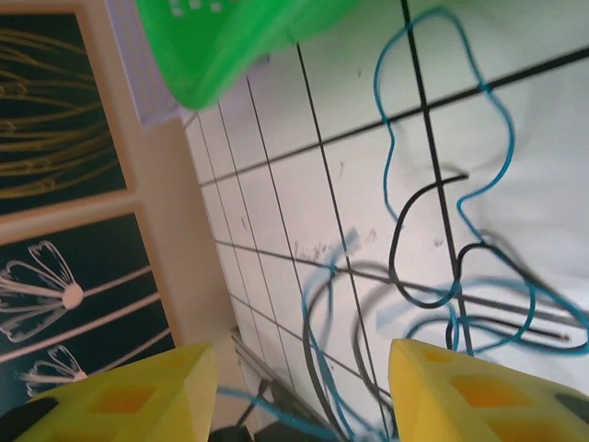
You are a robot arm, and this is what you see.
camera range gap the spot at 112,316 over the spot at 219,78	0.50 m
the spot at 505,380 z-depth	0.07 m
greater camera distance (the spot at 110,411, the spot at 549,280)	the spot at 549,280
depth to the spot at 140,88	0.47 m
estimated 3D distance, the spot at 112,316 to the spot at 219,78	0.62 m
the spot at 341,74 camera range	0.23 m
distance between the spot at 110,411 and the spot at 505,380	0.07 m
